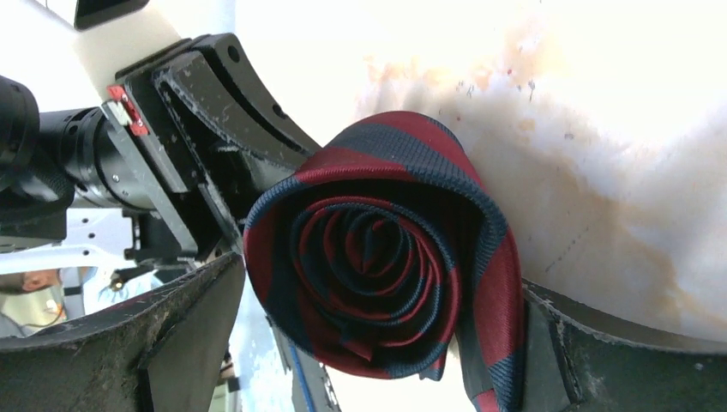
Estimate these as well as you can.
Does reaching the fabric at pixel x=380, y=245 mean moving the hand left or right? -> right
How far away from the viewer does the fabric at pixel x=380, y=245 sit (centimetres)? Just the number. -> 14.7
